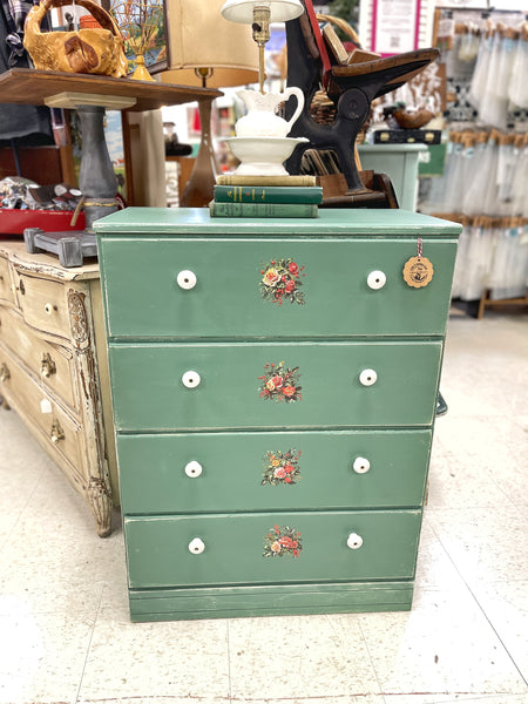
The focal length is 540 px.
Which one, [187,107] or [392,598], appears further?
[187,107]

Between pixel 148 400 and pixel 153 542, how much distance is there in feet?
1.30

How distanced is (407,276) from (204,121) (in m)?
1.20

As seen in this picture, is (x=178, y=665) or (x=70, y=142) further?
(x=70, y=142)

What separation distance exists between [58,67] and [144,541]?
129 centimetres

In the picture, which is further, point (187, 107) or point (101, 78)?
point (187, 107)

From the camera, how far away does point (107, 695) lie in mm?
1239

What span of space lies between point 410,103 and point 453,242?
10.3ft

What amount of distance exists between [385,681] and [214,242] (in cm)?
109

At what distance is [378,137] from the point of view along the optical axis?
2.33m

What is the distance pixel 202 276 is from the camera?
3.76ft

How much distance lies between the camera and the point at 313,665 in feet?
4.35

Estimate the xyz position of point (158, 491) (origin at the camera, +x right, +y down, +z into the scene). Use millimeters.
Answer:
(-256, 339, 1326)

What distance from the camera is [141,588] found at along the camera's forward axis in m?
1.42

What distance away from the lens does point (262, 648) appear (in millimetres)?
1369

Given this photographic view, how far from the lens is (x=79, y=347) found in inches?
61.1

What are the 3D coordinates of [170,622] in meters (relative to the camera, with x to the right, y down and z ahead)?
(-0.25, 0.72, 1.45)

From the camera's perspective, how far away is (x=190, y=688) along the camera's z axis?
1.27 m

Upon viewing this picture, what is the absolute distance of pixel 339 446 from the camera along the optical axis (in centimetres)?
132

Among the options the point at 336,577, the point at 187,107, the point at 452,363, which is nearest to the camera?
the point at 336,577

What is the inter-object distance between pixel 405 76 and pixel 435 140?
823 mm

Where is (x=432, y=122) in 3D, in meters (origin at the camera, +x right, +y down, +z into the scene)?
(1.22, -1.66, 3.92)

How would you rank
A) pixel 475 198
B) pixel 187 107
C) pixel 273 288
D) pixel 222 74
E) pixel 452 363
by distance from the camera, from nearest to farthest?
pixel 273 288 → pixel 222 74 → pixel 452 363 → pixel 475 198 → pixel 187 107
